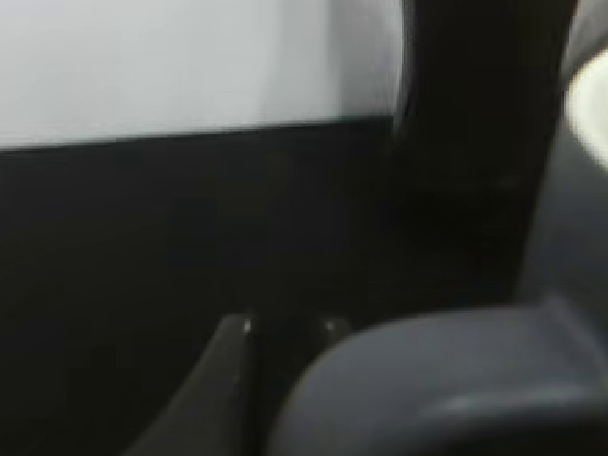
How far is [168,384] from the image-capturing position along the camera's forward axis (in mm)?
224

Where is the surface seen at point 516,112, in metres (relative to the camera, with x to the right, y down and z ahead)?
(0.068, -0.037, 0.250)

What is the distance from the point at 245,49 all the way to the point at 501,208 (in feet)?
0.449

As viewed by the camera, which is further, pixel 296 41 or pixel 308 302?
pixel 296 41

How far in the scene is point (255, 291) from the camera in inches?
10.19

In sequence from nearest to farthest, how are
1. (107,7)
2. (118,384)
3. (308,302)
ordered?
(118,384) < (308,302) < (107,7)

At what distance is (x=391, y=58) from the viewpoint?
13.79 inches

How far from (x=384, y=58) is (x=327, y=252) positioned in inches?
4.59

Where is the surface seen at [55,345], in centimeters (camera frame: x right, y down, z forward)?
(-7.7, 3.6, 24.0)

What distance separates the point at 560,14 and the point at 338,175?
117 millimetres

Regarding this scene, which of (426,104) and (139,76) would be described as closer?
(426,104)

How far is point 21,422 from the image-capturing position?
0.703ft

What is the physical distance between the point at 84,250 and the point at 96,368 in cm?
6.3

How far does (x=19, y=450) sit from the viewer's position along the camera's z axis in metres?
0.206

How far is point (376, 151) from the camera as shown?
339 millimetres

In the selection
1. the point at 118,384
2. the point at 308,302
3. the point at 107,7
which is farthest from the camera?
the point at 107,7

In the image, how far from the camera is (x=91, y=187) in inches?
12.55

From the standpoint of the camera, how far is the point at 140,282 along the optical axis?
0.265m

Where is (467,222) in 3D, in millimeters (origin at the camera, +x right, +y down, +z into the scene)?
(57, -2, 276)

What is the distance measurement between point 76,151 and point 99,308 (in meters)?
0.116

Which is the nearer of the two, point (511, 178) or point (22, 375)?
point (22, 375)

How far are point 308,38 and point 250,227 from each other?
0.331ft

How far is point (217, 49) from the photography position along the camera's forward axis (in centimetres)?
33.8
